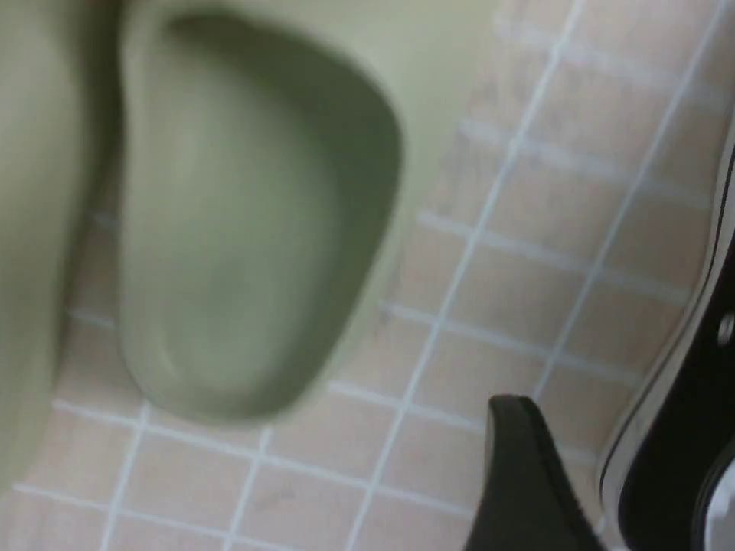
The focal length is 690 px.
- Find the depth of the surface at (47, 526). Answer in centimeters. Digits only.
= 29.0
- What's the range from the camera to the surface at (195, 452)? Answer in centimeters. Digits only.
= 28.1
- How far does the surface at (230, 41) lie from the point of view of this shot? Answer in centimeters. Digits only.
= 22.3
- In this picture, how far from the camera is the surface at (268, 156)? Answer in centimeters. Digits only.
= 24.0
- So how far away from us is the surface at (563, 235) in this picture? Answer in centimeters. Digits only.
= 26.3
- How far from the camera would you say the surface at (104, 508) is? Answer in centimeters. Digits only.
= 28.8
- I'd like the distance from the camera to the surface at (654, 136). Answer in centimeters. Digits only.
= 25.5
